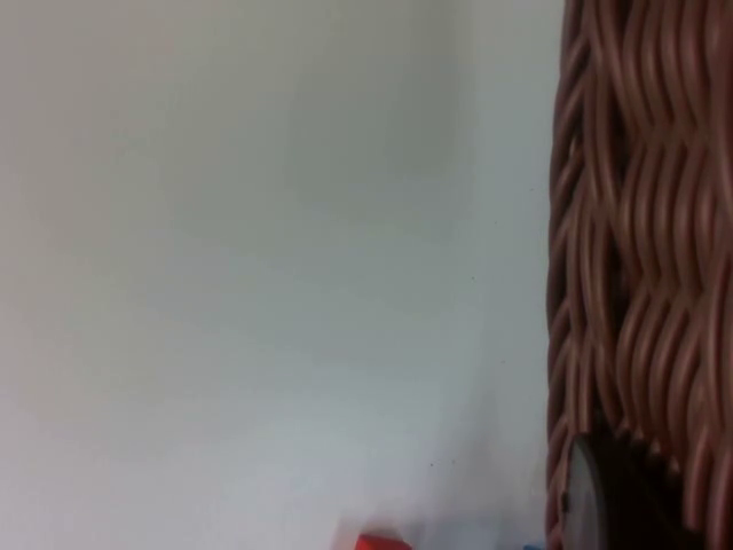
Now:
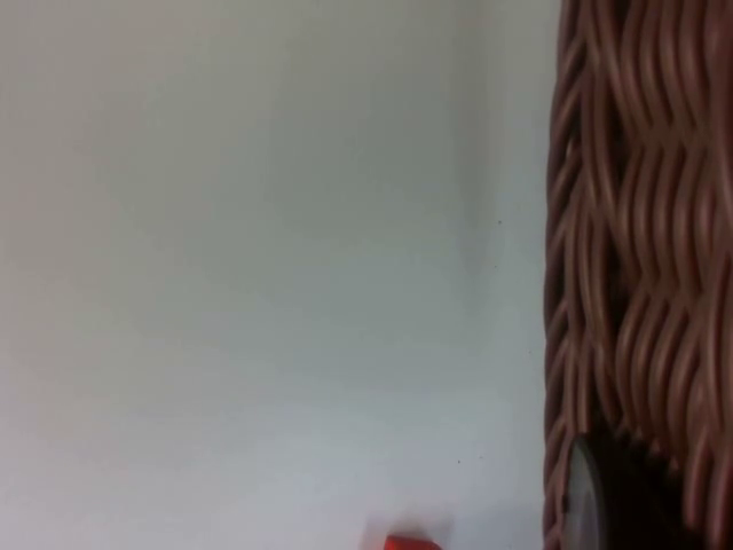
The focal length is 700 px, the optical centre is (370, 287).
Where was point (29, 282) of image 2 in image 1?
[22, 275]
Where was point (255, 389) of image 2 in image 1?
[236, 386]
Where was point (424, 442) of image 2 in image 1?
[398, 443]
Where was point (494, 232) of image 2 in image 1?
[470, 243]
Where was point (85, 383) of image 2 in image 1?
[72, 374]
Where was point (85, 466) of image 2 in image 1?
[69, 455]
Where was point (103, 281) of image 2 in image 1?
[93, 277]
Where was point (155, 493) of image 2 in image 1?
[136, 483]
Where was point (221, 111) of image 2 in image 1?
[212, 119]
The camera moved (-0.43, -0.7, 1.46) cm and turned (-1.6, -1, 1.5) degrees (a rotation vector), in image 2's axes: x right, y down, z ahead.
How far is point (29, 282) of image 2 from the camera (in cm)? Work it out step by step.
Match in image 1: (22, 275)
Lens distortion: small
Without the rotation = (22, 275) rotated by (1.6, 1, -1.5) degrees = (36, 265)
Shift in y = 265 − 282 = -17 px
Pixels from centre = 265 − 287 = -22 px
Depth = (focal length × move down − pixels from centre × move ahead) ÷ shift = (700 × (-0.7) − (-22) × 1.46) ÷ (-17) = (-490 − (-32.12)) ÷ (-17) = -457.88 ÷ (-17) = 26.9 cm
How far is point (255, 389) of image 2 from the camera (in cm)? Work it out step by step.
Match in image 1: (236, 386)
Lens distortion: small
Without the rotation = (236, 386) rotated by (1.6, 1, -1.5) degrees = (251, 369)
Shift in y = 369 − 389 = -20 px
Pixels from centre = 369 − 287 = 82 px
Depth = (focal length × move down − pixels from centre × move ahead) ÷ shift = (700 × (-0.7) − 82 × 1.46) ÷ (-20) = (-490 − 119.72) ÷ (-20) = -609.72 ÷ (-20) = 30.5 cm
